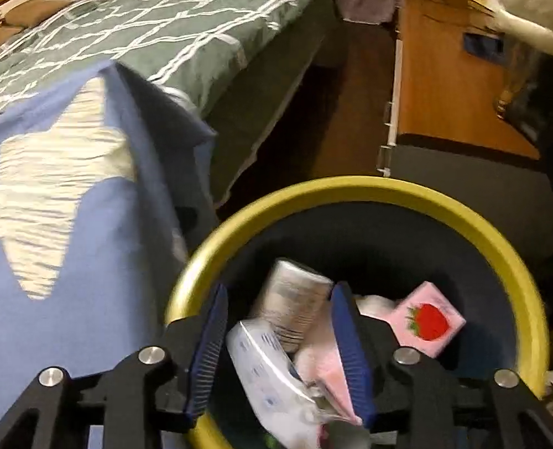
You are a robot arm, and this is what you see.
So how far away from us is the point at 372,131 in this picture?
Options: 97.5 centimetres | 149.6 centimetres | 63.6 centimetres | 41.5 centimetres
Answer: 149.6 centimetres
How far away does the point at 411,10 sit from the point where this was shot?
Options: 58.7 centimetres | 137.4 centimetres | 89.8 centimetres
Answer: 89.8 centimetres
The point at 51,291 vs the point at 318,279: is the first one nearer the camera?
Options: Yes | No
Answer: Yes
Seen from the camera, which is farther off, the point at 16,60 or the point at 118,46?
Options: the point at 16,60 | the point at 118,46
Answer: the point at 16,60
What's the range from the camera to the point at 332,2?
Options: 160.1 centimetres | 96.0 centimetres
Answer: 160.1 centimetres
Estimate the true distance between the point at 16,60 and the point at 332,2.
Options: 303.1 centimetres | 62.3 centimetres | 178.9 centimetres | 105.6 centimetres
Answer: 178.9 centimetres
